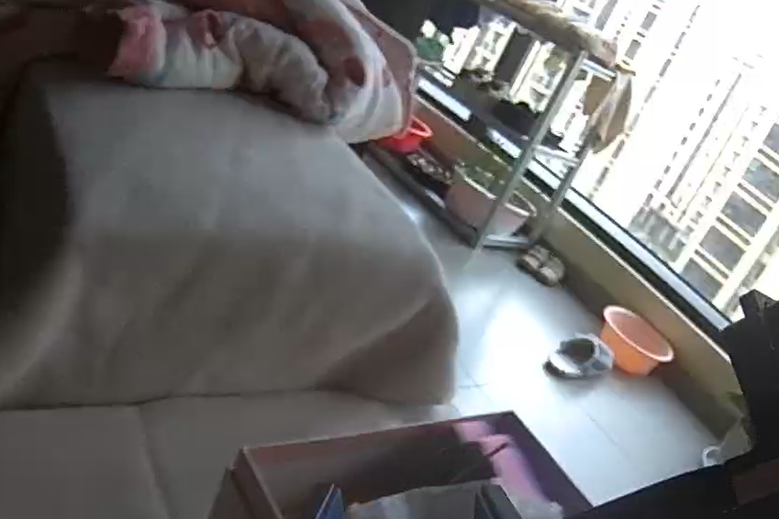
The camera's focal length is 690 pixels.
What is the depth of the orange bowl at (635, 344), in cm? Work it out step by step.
Actual size ~ 22.2 cm
Edges: (603, 315), (655, 367)
Apparent size = sqrt((655 - 603)**2 + (367 - 315)**2) = 74 px
Depth = focal length * actual size / apparent size = 690 * 22.2 / 74 = 207.0 cm
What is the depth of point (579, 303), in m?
2.27
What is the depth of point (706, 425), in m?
1.96
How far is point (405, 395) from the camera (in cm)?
48.3
